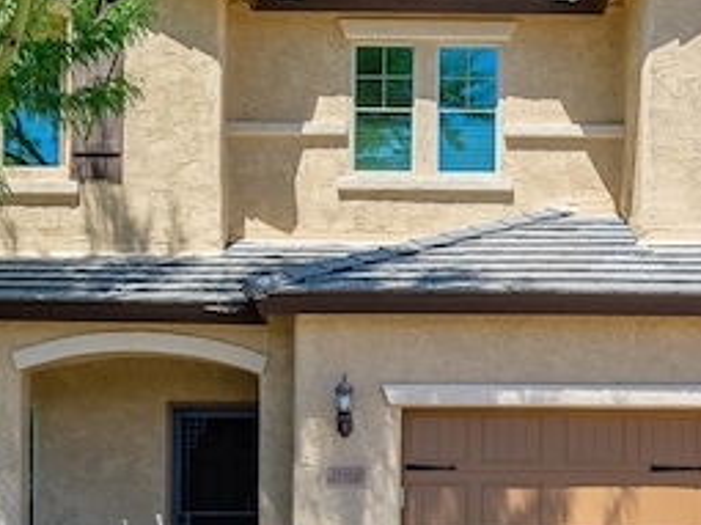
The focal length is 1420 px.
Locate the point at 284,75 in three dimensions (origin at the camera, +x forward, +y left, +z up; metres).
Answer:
(14.43, 0.66, 1.89)

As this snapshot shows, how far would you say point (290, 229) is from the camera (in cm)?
1431

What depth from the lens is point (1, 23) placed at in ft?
32.7

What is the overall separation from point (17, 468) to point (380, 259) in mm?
3808

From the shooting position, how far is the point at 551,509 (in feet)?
40.7

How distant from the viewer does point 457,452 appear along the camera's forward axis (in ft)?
40.8

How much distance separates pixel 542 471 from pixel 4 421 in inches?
192

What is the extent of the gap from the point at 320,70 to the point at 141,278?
2904mm

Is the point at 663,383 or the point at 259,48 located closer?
the point at 663,383

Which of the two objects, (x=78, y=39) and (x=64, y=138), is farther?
(x=64, y=138)

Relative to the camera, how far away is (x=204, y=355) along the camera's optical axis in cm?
1306

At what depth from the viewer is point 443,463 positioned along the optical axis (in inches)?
489

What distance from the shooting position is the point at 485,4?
14174mm

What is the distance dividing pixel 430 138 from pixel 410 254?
1.94 meters

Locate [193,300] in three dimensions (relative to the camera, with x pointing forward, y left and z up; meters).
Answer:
(12.80, 1.40, -0.35)

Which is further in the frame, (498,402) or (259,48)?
(259,48)

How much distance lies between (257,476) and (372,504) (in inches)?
104

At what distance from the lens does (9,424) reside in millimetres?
13030

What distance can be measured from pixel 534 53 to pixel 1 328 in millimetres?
5884

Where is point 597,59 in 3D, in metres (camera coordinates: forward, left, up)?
(14.37, -2.51, 2.06)

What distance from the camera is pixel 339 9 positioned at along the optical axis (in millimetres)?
14248
